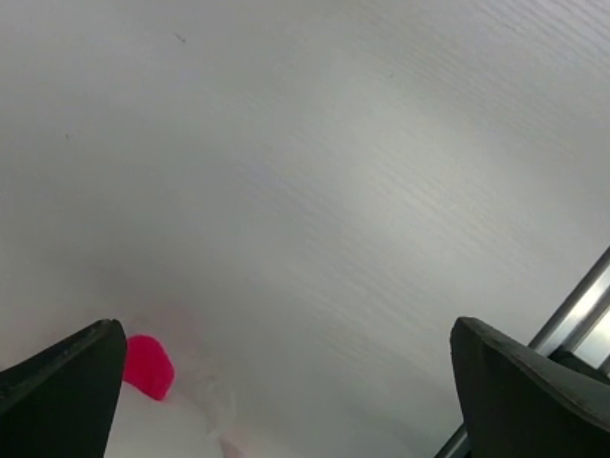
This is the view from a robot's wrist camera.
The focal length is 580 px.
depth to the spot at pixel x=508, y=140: 0.33 meters
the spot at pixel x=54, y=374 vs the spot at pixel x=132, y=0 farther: The spot at pixel x=132, y=0
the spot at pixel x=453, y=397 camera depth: 0.37 meters
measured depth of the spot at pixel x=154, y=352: 0.31 meters
